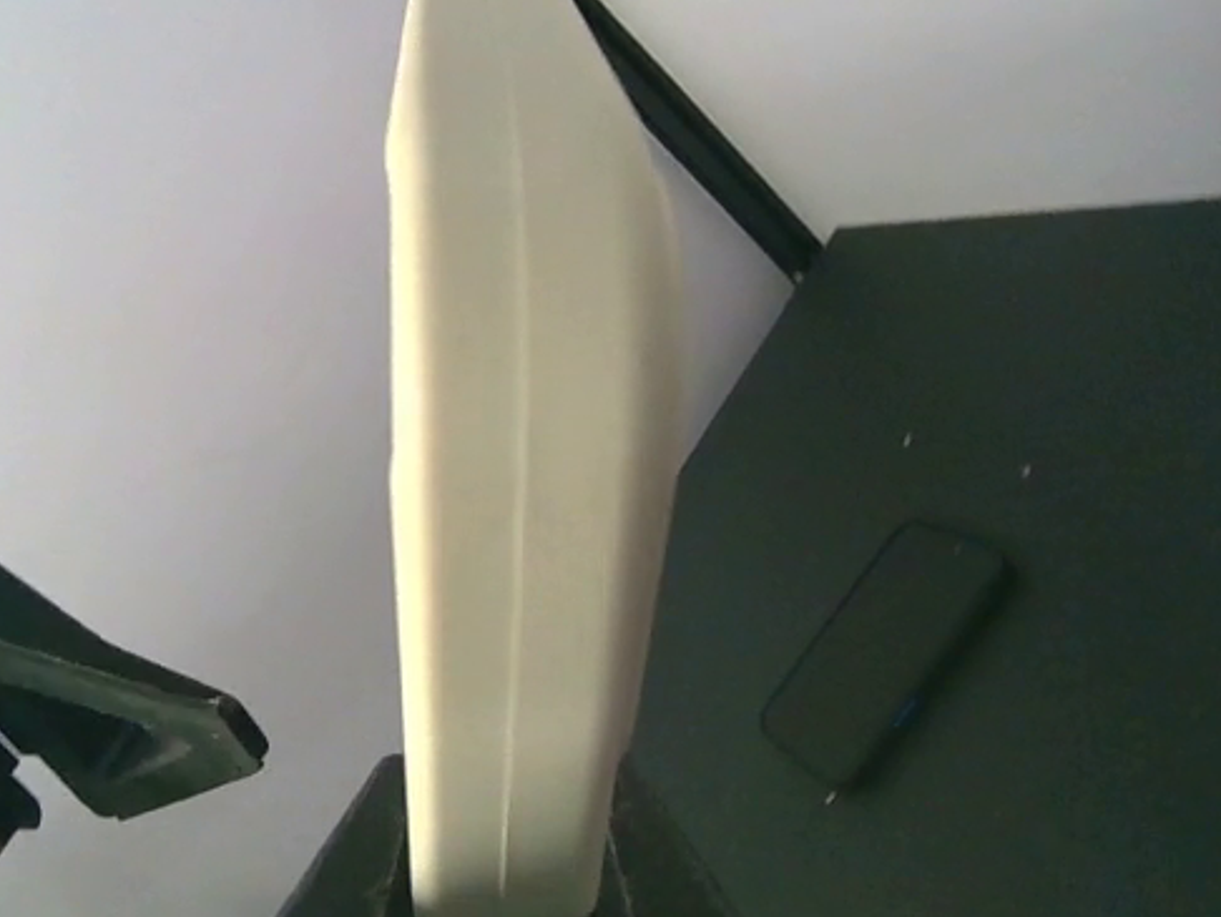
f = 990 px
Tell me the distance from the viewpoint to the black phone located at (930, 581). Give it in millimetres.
522 millimetres.

